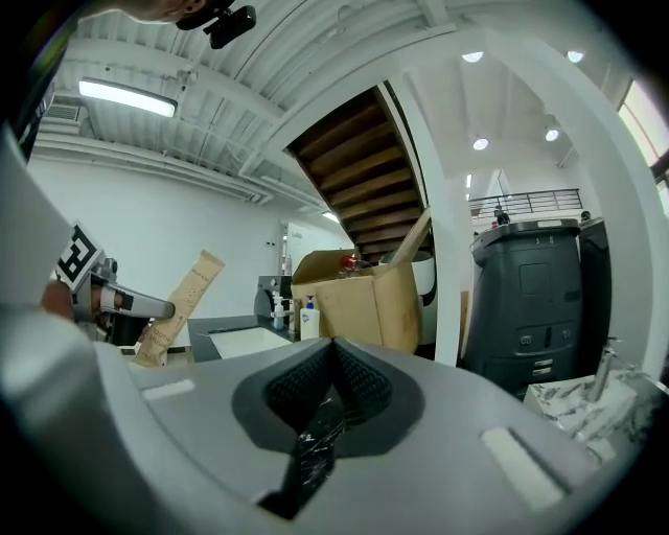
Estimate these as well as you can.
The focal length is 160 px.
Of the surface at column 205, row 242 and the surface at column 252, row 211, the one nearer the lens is the surface at column 205, row 242.
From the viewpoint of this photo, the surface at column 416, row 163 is 159 cm away.
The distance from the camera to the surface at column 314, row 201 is 292 cm.
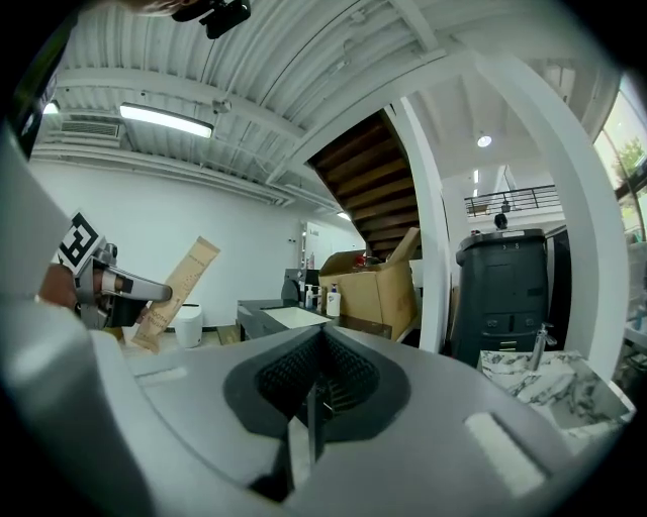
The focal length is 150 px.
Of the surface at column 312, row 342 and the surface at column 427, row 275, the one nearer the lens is the surface at column 312, row 342.
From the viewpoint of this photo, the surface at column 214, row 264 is 226 cm away.
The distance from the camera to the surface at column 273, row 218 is 309 cm.
